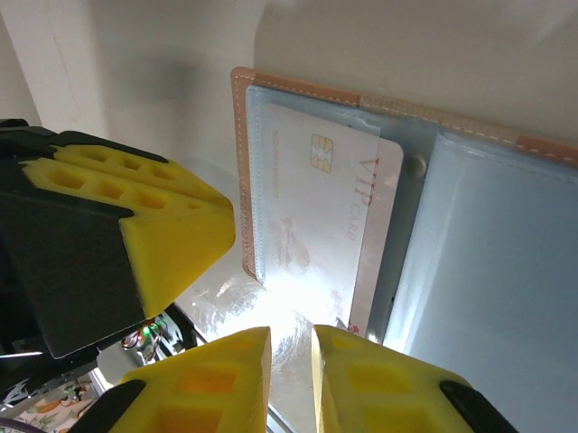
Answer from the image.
**Report the point-to-point distance between pixel column 228, row 327 and pixel column 70, row 33.
[a] 25.8cm
[b] 17.8cm
[c] 54.3cm
[d] 37.4cm**
[a]

**If I'm looking through this camera, how far away is pixel column 228, row 327?
[a] 248.8cm
[b] 116.9cm
[c] 55.0cm
[d] 25.8cm**
[d]

**Guess how far pixel column 529, row 209 is from the lens.
[a] 4.5cm
[b] 7.7cm**
[b]

**Give the 3D distance separating pixel column 374, row 54 and pixel column 208, row 346.
[a] 24.6cm
[b] 14.7cm
[c] 8.7cm**
[c]

**Pixel column 529, row 209 from pixel column 349, row 47, distance?
[a] 3.1cm
[b] 6.5cm**
[b]

**Is pixel column 208, row 346 or pixel column 70, row 33 the nearer one?
[a] pixel column 70, row 33
[b] pixel column 208, row 346**
[b]

**Looking at this photo, what's the depth of pixel column 374, row 54?
[a] 5.1cm
[b] 19.1cm
[c] 37.0cm
[d] 9.9cm**
[d]

**camera to pixel column 549, row 313 longer than camera to pixel column 349, row 47?
[a] No
[b] Yes**
[a]

